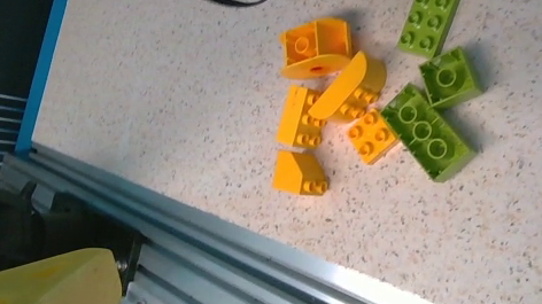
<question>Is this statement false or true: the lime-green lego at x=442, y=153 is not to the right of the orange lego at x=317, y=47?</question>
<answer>false</answer>
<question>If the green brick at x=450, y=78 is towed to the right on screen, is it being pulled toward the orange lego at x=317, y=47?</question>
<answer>no</answer>
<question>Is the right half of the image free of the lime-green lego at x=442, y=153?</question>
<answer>no</answer>
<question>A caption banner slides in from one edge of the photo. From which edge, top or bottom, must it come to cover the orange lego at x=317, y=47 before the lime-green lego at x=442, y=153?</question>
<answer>top</answer>
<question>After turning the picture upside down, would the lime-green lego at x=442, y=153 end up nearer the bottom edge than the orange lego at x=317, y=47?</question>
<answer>no</answer>
